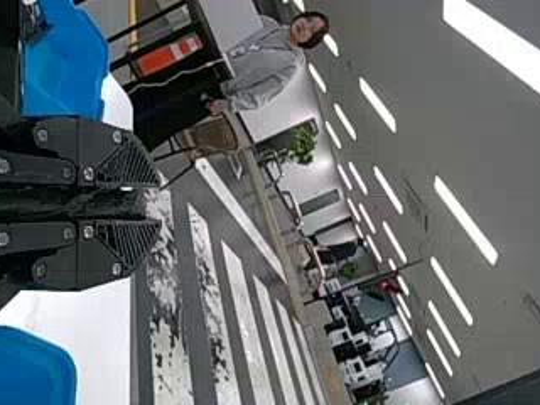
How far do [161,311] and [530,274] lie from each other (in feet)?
11.193

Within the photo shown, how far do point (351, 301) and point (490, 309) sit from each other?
16.047ft

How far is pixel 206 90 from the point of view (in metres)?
2.061

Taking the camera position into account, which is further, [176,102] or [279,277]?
[279,277]

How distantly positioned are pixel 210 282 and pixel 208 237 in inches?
24.41

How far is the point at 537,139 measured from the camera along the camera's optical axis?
2621mm

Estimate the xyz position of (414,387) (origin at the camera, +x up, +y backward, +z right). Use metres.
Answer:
(-4.876, -9.555, 3.801)

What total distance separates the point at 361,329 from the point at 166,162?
7.820 metres

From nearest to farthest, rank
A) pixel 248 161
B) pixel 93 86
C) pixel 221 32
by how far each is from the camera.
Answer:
pixel 93 86 → pixel 221 32 → pixel 248 161

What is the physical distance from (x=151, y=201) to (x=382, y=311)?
860.5 centimetres

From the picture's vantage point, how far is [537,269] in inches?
131.08

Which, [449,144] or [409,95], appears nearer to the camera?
[449,144]

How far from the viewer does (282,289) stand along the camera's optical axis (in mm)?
6426

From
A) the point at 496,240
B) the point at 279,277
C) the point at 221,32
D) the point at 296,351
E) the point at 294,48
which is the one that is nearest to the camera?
the point at 221,32

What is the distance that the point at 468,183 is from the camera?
3.979 m

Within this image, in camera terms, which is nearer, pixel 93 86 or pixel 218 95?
pixel 93 86

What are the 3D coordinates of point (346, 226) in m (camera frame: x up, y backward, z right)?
(-0.616, -9.222, 1.934)

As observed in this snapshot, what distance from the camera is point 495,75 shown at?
2.815 meters

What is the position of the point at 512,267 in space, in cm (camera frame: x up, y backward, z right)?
(-68.0, -376.7, 253.2)

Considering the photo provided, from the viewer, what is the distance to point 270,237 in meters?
7.532

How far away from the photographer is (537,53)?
2184 mm

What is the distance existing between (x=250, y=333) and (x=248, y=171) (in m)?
5.051

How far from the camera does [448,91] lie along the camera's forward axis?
362.5 cm
